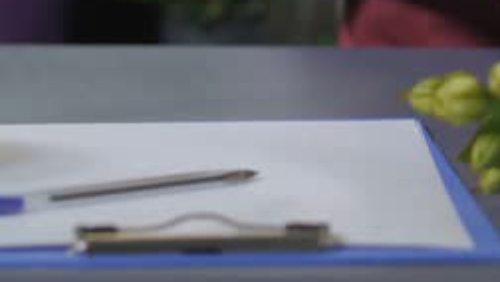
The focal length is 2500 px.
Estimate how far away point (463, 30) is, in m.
1.61
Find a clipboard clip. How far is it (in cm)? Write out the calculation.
Pixel: (203, 237)
Endpoints: (76, 239), (332, 235)
Span in pixels = sqrt((332 - 76)^2 + (239 - 235)^2) = 256 px
Physical span ≈ 10.0 cm
Distance = focal length * physical span / span in pixels = 2500 * 10.0 / 256 = 97.7 cm
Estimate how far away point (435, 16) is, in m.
1.62
